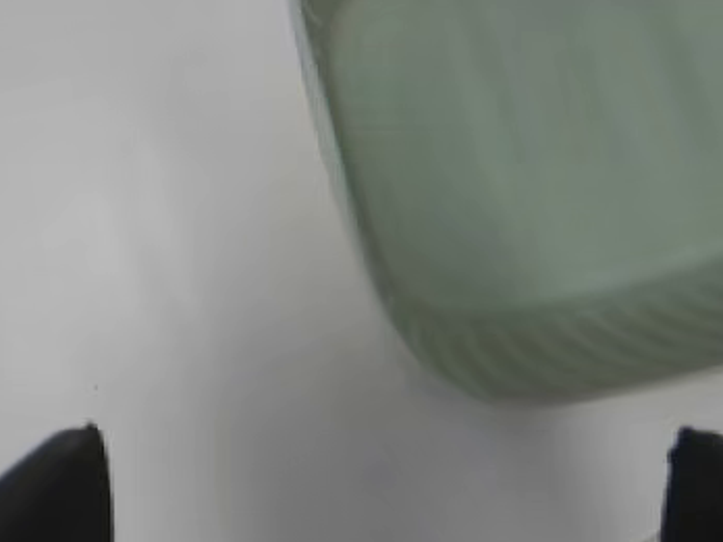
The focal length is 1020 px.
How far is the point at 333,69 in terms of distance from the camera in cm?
30.6

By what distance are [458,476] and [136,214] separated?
123 millimetres

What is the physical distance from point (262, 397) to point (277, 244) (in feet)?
0.148

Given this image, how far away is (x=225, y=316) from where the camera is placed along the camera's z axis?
29.7 centimetres

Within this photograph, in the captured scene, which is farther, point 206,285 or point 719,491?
point 206,285

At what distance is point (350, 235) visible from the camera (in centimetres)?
30.3

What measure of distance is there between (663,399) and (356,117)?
13.0cm

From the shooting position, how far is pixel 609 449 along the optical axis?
0.316 meters

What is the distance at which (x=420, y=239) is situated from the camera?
311 millimetres

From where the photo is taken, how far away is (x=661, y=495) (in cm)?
31.9

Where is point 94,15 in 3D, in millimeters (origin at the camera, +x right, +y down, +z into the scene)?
(-77, -74, 293)

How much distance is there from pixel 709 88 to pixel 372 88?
110 millimetres

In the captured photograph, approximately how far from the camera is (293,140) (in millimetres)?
301

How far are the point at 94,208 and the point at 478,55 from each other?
0.126 meters

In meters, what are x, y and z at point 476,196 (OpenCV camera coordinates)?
(0.036, -0.023, 0.314)

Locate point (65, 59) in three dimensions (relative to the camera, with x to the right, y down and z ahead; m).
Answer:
(-0.085, -0.061, 0.291)

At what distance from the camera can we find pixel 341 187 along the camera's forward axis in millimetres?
303

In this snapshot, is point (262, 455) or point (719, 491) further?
point (262, 455)

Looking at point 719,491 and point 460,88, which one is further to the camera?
point 460,88

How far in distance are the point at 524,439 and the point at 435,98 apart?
0.108m

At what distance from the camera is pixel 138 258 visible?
0.293 meters
